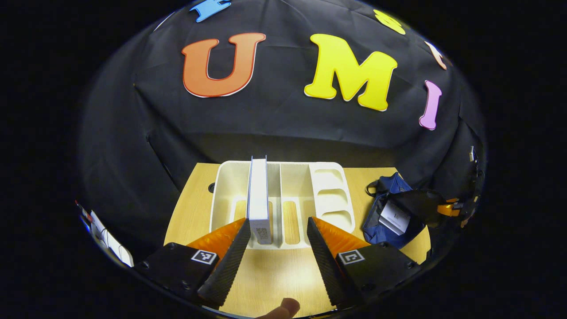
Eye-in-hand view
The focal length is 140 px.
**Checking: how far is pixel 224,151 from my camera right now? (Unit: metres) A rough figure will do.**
About 0.53 m

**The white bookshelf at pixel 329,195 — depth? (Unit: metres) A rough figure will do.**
About 0.32 m

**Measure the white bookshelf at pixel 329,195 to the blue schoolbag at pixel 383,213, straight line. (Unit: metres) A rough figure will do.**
About 0.26 m

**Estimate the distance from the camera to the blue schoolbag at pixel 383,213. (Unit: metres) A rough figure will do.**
About 0.36 m

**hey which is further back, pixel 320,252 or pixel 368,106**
Pixel 368,106

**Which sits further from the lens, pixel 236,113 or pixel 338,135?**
Pixel 338,135

